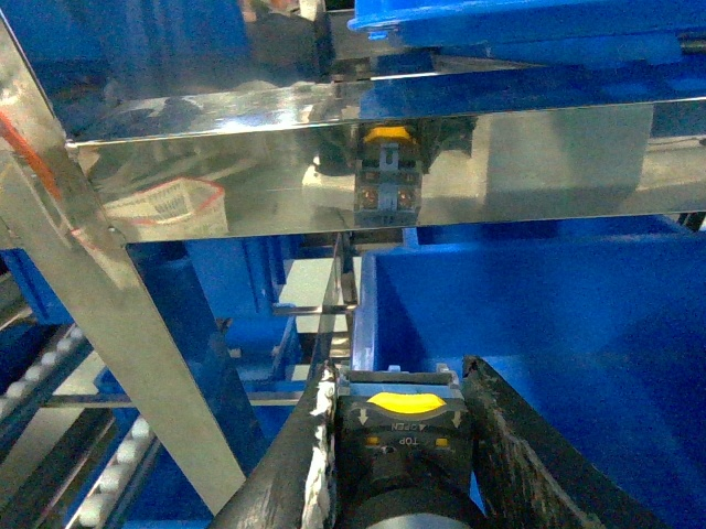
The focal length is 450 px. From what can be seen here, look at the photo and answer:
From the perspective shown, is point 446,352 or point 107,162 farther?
point 446,352

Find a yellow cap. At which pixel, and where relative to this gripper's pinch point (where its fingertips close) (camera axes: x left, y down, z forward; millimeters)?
(403, 407), offset (1, 4, -12)

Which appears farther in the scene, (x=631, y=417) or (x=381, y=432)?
(x=631, y=417)

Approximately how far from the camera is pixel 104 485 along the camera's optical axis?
1.626 feet

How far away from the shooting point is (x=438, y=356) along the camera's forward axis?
0.601 m

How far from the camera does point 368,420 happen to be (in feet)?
0.278

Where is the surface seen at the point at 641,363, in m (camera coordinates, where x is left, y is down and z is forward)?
(-0.360, 0.117, 0.571)

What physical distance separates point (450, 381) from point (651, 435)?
525 millimetres

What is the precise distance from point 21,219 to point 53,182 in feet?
0.067

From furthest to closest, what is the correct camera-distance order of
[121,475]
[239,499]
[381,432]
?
[121,475] > [381,432] > [239,499]

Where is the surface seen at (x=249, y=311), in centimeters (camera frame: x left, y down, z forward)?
(17.3, 5.8, 67.6)

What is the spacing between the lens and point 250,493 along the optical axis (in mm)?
63

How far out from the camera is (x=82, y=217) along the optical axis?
0.153 m

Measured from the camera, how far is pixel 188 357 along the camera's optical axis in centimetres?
20.4

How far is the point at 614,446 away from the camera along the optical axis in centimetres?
49.1

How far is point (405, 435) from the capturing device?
0.277 feet

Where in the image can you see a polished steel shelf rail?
[364,165]

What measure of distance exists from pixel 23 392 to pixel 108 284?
69.3 centimetres
